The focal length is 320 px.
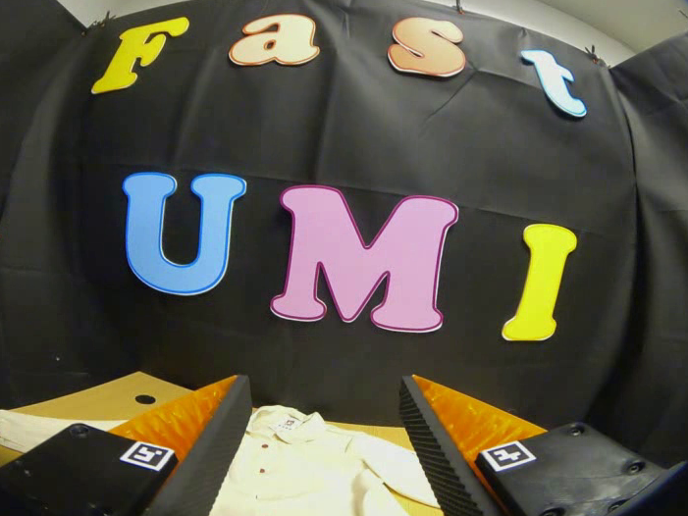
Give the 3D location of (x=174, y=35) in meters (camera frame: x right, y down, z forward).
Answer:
(-0.486, -0.730, 0.588)

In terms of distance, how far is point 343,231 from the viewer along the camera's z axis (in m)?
0.62

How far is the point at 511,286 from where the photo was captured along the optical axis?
2.022 ft

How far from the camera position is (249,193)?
630mm

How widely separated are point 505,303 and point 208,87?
35.78 inches

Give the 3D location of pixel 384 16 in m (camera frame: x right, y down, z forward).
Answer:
(0.123, -0.731, 0.599)

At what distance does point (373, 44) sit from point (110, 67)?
2.553 feet

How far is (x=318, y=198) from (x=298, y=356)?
388 millimetres

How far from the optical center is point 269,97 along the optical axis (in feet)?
2.03

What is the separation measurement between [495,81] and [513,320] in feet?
2.14

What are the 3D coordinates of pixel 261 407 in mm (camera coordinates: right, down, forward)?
(-194, 417, 669)

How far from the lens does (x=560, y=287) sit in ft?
2.01

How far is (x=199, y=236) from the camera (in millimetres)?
636

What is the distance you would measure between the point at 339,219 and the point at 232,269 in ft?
0.85

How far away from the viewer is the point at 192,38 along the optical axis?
596 millimetres

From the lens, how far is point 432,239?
2.015 ft

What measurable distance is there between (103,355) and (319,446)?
64.3cm

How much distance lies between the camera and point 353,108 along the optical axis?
612 mm
